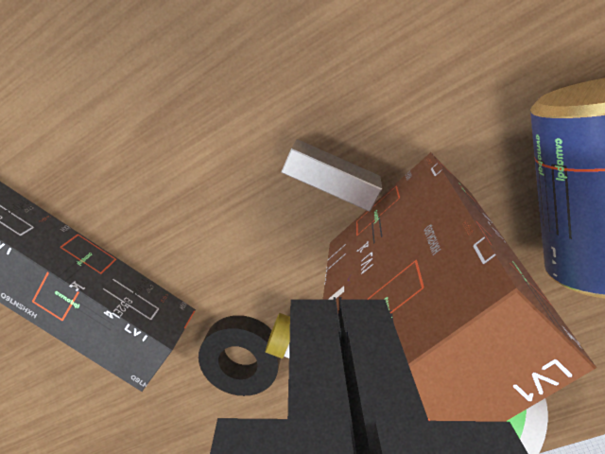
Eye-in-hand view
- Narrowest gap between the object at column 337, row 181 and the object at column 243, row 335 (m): 0.130
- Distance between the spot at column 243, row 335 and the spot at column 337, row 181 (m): 0.147
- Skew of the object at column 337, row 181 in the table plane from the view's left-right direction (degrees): 23
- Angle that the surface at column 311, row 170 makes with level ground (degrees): 0
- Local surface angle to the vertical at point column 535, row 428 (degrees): 53
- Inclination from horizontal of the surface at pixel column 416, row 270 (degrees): 90
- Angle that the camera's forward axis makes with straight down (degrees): 23
